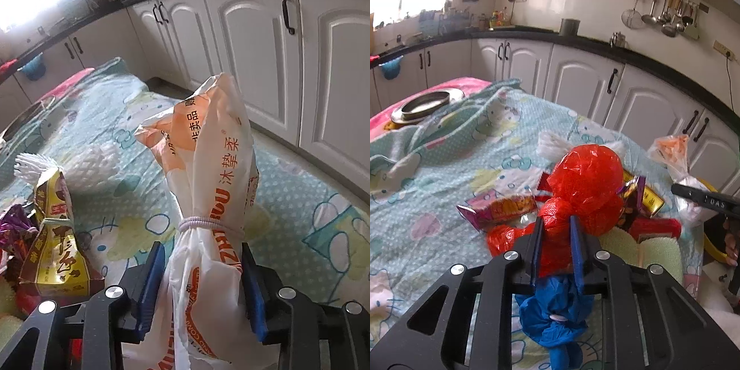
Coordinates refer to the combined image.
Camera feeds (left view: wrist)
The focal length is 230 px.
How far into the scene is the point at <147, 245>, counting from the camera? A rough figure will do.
Its depth is about 159 millimetres.
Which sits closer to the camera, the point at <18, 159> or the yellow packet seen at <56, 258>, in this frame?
the yellow packet seen at <56, 258>
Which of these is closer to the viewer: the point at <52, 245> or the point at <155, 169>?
The point at <52, 245>, by the look of it.
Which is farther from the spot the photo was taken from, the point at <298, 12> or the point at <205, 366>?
The point at <298, 12> is farther.
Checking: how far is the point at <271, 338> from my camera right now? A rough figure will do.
I'd estimate 58 millimetres.
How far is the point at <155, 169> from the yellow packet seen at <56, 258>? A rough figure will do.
Looks like 113 millimetres.
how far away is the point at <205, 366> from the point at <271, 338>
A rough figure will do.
It comes to 24 millimetres.
